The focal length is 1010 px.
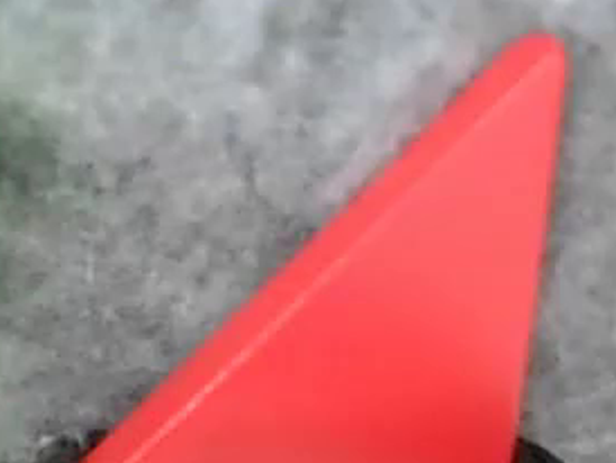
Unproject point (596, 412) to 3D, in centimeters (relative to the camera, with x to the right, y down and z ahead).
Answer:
(3.3, 2.1, 11.5)

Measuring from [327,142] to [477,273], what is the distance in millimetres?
21

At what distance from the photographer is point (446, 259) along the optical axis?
10.4 centimetres

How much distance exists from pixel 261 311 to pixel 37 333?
0.024 meters

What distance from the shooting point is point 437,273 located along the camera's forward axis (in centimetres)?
10.4

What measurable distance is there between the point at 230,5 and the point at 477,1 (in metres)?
0.023

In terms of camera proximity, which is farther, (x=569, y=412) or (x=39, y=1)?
(x=569, y=412)

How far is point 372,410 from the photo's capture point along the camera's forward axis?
0.357 ft

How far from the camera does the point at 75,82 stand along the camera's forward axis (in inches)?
3.82

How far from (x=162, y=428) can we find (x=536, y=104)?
50 mm

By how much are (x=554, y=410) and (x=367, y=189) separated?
34mm

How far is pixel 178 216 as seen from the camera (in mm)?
103

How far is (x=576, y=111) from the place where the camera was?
0.336 ft

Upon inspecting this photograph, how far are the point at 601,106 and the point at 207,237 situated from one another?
41mm

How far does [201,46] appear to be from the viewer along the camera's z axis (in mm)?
97

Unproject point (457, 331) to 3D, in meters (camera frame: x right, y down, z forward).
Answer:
(0.016, 0.011, 0.107)

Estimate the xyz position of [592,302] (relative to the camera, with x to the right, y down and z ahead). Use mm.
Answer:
(31, 8, 110)

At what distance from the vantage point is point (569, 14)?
9.9 centimetres

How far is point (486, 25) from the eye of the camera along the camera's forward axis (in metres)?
0.098
